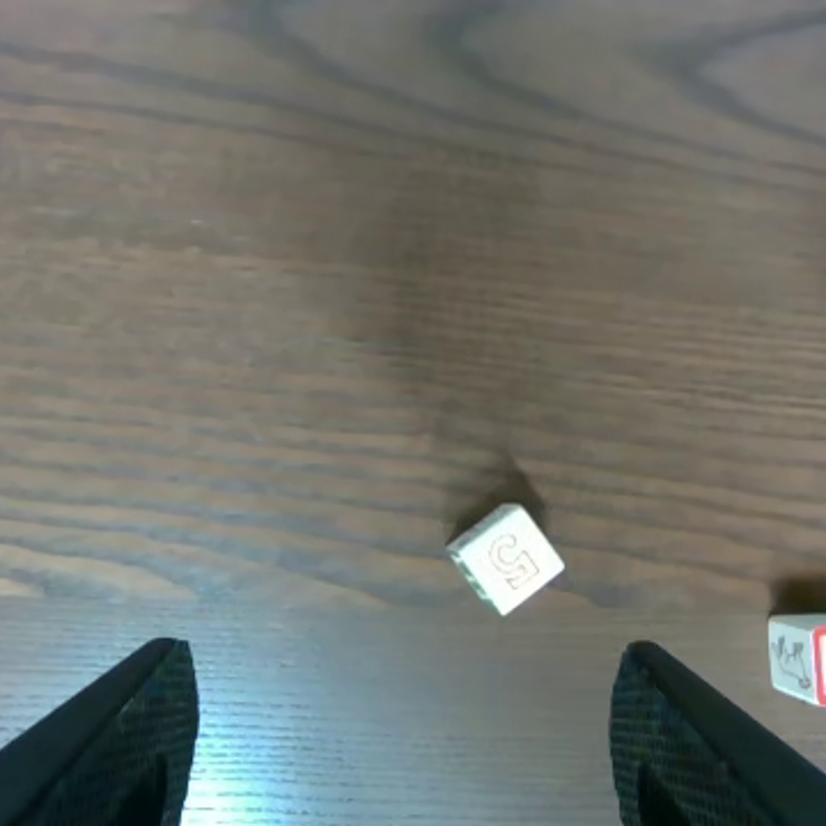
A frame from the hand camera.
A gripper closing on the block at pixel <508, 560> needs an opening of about 3.2 cm.
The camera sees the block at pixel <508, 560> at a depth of 27.9 cm.
